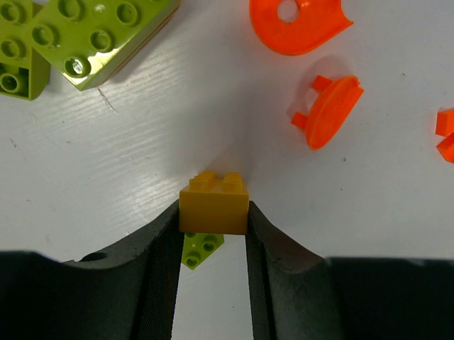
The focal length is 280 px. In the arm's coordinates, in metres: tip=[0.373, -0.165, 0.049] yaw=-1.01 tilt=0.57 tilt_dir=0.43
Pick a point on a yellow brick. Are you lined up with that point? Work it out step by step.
Yellow brick: at (213, 203)
Spot straight below the gripper: (215, 204)
Error right in the image ≈ -0.002 m
Error up in the image ≈ 0.010 m
Image right, in the arm's axes = (cos(yaw), sin(yaw)) = (cos(-1.01), sin(-1.01)) = (0.532, -0.847)
Image up, in the arm's axes = (-sin(yaw), cos(yaw)) = (0.847, 0.532)
Move = error right · image right + error up · image up = -0.002 · (0.532, -0.847) + 0.010 · (0.847, 0.532) = (0.007, 0.007) m
Goal = tip + move = (0.373, -0.165) + (0.007, 0.007) = (0.380, -0.158) m
Length of the move = √(0.007² + 0.007²) = 0.010 m
Lined up (within 0.02 m)? 0.010 < 0.02, so yes
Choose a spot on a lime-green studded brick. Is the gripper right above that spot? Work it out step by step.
Lime-green studded brick: at (24, 70)
Spot straight below the gripper: (215, 204)
Error right in the image ≈ -0.098 m
Error up in the image ≈ 0.068 m
Image right, in the arm's axes = (cos(yaw), sin(yaw)) = (cos(-1.01), sin(-1.01)) = (0.532, -0.847)
Image up, in the arm's axes = (-sin(yaw), cos(yaw)) = (0.847, 0.532)
Move = error right · image right + error up · image up = -0.098 · (0.532, -0.847) + 0.068 · (0.847, 0.532) = (0.005, 0.119) m
Goal = tip + move = (0.373, -0.165) + (0.005, 0.119) = (0.378, -0.046) m
Length of the move = √(0.005² + 0.119²) = 0.119 m
Lined up (within 0.02 m)? 0.119 ≥ 0.02, so no
